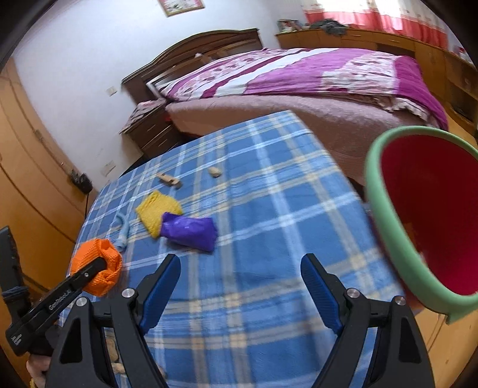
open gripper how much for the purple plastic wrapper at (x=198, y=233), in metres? 0.031 m
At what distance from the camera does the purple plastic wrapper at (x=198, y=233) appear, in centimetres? 18.2 cm
